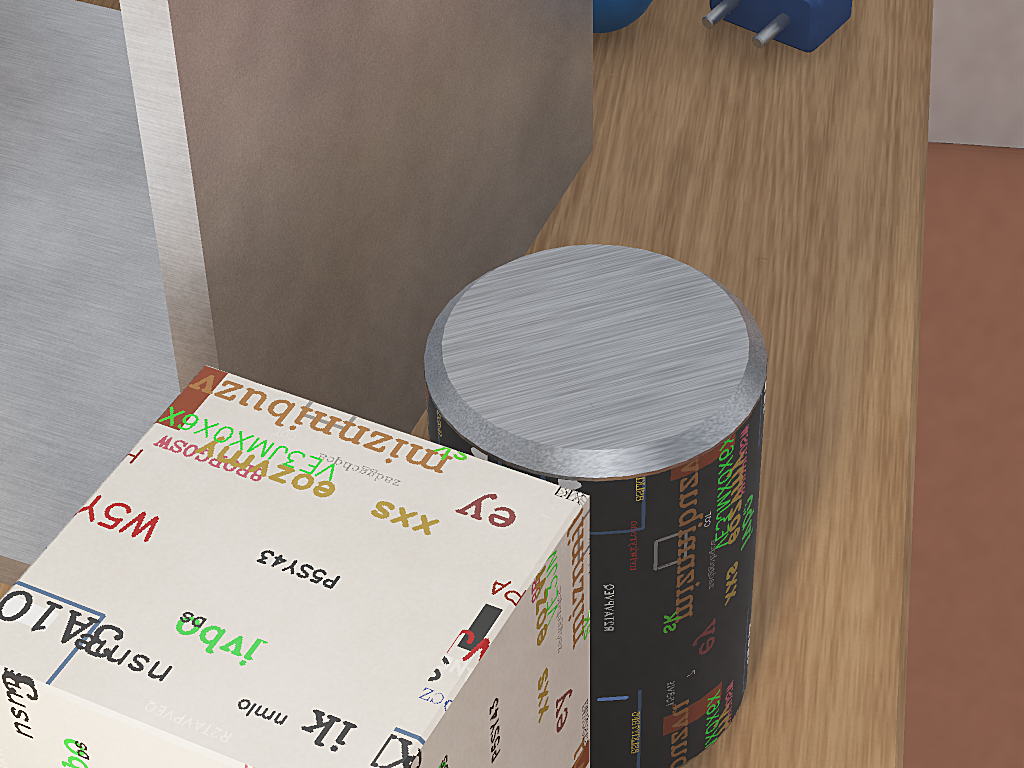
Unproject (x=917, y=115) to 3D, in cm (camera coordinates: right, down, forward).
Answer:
(12.6, -8.4, 76.9)

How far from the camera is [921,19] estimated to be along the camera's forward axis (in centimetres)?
80.7

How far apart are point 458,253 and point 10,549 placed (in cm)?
14.3

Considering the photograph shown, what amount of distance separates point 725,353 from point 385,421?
0.480 ft

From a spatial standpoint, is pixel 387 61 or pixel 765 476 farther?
pixel 765 476

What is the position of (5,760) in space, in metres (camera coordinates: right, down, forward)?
(-0.080, 0.060, 0.391)

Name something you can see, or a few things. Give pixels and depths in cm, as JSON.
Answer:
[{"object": "can", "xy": [651, 453], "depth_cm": 50.7}]

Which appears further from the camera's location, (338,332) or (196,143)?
(338,332)

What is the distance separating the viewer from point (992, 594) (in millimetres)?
1853

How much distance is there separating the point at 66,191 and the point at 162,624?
37.4 centimetres

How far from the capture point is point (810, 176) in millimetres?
748

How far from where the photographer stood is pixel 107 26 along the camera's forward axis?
0.795 m

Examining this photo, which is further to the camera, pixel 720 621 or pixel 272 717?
pixel 720 621

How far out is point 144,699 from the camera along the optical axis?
36.8 cm

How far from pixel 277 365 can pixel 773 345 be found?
0.175 metres

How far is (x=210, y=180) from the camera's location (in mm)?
514

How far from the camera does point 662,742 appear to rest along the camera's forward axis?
0.569 metres

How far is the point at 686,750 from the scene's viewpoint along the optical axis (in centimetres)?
57.6
